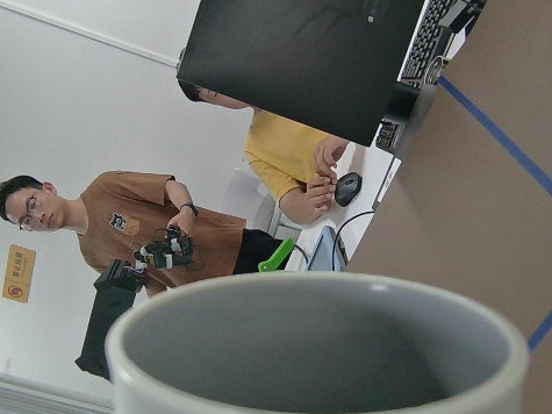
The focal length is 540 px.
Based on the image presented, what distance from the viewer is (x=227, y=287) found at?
0.477 feet

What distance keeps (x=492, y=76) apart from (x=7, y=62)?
2.558m

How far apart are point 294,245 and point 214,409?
1.489 meters

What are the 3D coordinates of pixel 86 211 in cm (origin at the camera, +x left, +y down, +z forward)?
(77.8, 1.7, 218.3)

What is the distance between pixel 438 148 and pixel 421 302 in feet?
1.922

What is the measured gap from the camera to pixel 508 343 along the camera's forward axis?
11.4cm

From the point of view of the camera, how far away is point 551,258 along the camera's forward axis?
1.430ft

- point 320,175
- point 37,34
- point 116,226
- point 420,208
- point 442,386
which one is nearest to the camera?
point 442,386

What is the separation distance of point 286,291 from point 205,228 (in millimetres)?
2003

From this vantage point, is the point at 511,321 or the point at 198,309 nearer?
the point at 198,309

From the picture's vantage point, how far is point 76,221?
2.193 m

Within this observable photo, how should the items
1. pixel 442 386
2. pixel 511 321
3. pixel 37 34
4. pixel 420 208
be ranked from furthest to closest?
pixel 37 34, pixel 420 208, pixel 511 321, pixel 442 386

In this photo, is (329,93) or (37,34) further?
(37,34)

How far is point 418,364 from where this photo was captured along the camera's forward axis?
14.1 cm

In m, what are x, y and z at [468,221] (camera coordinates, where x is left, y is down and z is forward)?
(-0.202, 0.015, 0.570)

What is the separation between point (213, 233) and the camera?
212.1 centimetres

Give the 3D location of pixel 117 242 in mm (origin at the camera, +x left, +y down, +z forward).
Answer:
(638, 143, 2150)

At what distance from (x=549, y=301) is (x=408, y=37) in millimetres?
512

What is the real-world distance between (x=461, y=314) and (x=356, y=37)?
73.4 centimetres

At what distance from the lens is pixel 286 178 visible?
1698 mm

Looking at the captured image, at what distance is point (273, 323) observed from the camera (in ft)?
0.486

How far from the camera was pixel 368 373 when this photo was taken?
5.84 inches

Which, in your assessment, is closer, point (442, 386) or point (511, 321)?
point (442, 386)
